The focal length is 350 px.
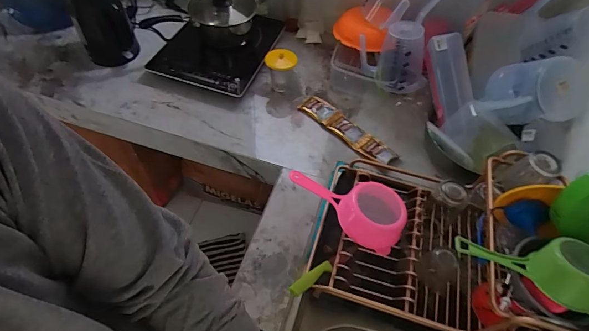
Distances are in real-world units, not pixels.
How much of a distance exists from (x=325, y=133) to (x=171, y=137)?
1.290 ft

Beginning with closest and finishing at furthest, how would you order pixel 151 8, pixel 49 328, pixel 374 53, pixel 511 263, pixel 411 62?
pixel 49 328 → pixel 511 263 → pixel 411 62 → pixel 374 53 → pixel 151 8

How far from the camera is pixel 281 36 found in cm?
111.5

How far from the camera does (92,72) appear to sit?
974 millimetres

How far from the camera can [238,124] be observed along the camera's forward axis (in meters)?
0.901

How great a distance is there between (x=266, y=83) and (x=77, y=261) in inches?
30.10

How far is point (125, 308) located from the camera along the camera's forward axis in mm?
340

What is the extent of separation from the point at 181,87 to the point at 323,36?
500 mm

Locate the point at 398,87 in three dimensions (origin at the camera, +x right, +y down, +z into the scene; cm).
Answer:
(25.8, -19.5, 85.1)

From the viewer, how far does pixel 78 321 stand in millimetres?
259

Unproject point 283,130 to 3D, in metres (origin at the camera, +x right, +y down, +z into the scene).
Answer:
(-0.028, -0.095, 0.915)

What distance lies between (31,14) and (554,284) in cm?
140.7

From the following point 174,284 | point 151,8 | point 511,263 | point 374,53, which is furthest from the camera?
point 151,8

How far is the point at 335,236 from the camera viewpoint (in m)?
0.715

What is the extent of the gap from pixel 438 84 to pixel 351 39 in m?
0.269

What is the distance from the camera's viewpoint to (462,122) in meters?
0.745

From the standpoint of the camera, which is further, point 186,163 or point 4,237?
point 186,163

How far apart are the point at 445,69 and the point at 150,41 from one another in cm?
87.6

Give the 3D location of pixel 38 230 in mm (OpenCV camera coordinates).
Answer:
(-175, 44, 240)

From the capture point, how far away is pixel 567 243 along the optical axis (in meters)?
0.441

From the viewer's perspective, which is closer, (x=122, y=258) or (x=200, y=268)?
(x=122, y=258)

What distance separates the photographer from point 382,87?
892 mm

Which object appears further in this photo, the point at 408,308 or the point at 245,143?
the point at 245,143
